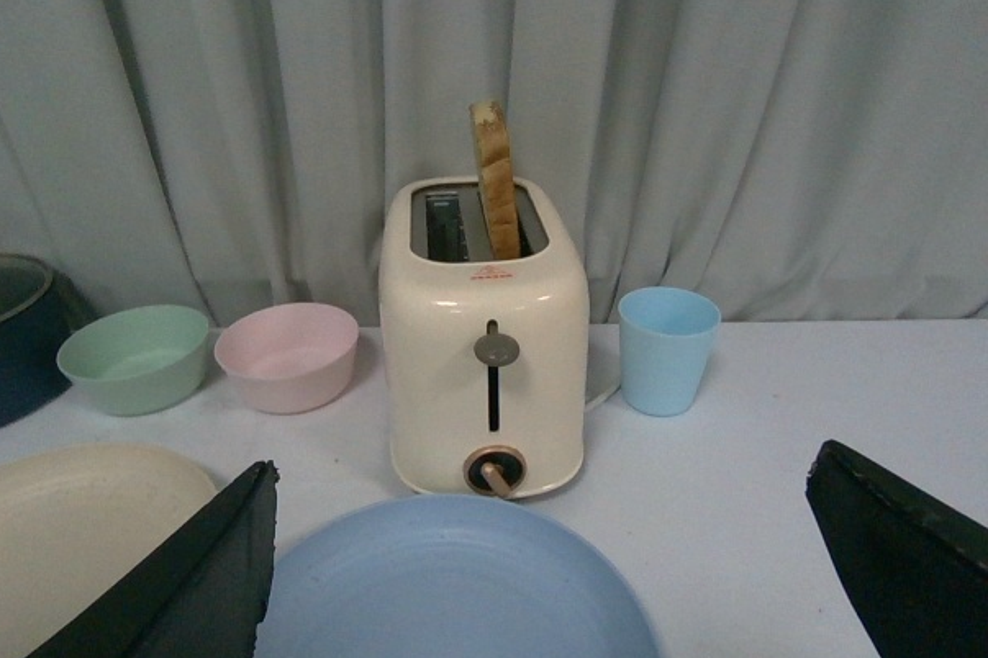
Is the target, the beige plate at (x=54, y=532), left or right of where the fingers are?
Left!
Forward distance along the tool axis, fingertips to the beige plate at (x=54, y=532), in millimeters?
I'd say 223 millimeters.
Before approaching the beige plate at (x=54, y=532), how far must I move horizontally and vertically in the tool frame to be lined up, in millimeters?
Aligning the claw with the beige plate at (x=54, y=532) in gripper coordinates takes 280 millimeters to the left and 267 millimeters down.
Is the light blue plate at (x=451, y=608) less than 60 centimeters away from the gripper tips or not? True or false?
true
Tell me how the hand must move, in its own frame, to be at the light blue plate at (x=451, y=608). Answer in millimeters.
It's 16 millimeters to the left, 260 millimeters down and 163 millimeters forward.
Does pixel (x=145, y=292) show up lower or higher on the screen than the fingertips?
Pixel (x=145, y=292) is higher in the photo.
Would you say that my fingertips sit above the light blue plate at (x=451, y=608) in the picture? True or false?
True.
